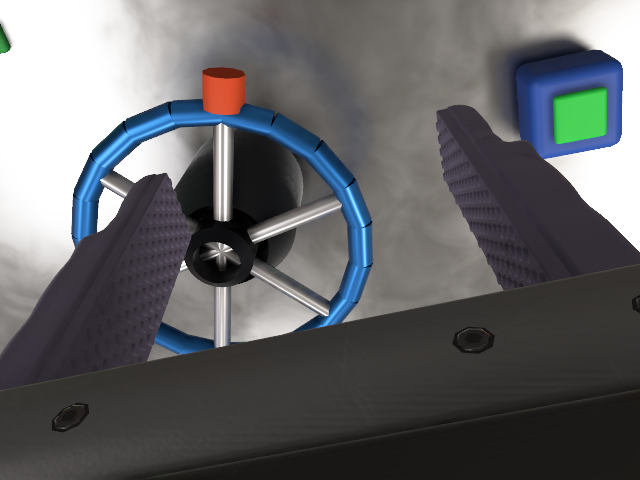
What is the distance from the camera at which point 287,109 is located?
0.434 m

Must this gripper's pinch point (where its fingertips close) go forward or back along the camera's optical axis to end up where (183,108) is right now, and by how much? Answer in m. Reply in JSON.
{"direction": "forward", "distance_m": 0.143}

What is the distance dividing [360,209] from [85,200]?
16.8 cm

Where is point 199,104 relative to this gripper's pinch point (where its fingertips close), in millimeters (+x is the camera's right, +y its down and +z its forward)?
(-64, -56, 143)

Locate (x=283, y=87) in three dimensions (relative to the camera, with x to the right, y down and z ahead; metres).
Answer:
(-0.027, -0.111, 0.426)

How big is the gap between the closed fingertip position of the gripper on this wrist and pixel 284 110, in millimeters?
262

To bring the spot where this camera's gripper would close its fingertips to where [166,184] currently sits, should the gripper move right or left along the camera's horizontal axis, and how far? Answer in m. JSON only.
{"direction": "left", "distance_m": 0.043}

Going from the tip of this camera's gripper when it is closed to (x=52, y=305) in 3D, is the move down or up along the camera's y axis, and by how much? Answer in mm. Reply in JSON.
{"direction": "down", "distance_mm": 34}

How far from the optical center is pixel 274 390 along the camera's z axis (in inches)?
2.71

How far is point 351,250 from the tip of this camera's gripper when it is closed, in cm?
18.8

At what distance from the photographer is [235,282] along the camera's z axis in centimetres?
37.2

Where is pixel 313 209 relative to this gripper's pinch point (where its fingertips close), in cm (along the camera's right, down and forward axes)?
(0.0, 0.1, 17.2)

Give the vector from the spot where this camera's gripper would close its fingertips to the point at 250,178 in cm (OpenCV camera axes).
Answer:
(-4.1, -2.0, 19.4)

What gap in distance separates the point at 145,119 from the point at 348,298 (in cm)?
16.8

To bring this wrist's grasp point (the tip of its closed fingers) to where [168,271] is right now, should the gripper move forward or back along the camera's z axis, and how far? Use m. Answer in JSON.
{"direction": "back", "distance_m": 0.021}

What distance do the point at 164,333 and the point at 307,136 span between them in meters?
0.178

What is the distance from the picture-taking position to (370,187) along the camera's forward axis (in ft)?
1.516

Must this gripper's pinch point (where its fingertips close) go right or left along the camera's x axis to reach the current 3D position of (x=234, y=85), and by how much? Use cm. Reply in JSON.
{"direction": "left", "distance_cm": 4.2}

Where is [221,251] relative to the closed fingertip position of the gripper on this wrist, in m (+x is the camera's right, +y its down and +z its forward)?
(-0.059, 0.027, 0.189)

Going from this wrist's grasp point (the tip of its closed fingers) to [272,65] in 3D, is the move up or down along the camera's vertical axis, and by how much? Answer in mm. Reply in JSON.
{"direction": "up", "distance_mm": 105}
